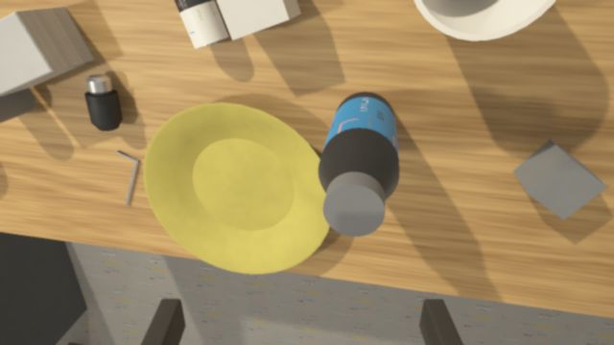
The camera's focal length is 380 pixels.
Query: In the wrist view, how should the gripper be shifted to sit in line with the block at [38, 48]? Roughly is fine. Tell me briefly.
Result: Correction is 19 cm left and 7 cm up.
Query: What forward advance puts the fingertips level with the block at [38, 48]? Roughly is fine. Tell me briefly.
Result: I'd say 17 cm.
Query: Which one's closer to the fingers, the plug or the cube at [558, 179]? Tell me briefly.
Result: Nearer: the cube
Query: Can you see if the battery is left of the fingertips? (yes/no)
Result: yes
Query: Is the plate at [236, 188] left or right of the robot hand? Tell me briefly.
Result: The plate? left.
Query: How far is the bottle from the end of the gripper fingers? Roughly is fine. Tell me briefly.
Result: 8 cm away.
